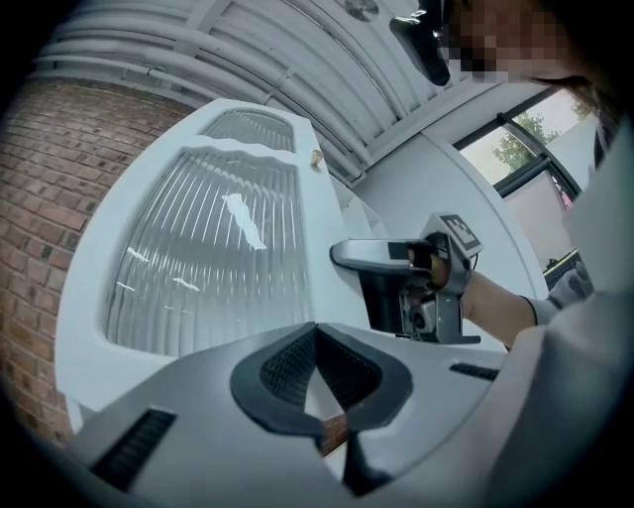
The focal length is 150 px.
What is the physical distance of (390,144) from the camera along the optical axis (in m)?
1.261

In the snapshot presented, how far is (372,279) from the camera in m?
0.163

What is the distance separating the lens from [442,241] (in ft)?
0.431

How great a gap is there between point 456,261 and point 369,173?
176.6cm

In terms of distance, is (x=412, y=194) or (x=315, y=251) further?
(x=412, y=194)

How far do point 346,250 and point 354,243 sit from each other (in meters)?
0.010

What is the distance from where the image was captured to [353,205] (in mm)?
746

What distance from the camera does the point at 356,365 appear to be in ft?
0.218

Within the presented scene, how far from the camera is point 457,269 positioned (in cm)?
11.2

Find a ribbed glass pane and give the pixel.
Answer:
(207, 247)

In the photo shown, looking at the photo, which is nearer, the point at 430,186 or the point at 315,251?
the point at 315,251

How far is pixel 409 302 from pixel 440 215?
10.9cm

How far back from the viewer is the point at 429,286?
14.3 centimetres

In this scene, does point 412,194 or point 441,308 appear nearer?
point 441,308

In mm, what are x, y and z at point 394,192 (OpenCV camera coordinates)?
(729, -561, 1277)

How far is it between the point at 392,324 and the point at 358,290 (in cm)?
6.9

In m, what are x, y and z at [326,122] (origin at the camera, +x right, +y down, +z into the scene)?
(0.061, -0.931, 0.877)

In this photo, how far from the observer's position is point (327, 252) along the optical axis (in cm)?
15.7
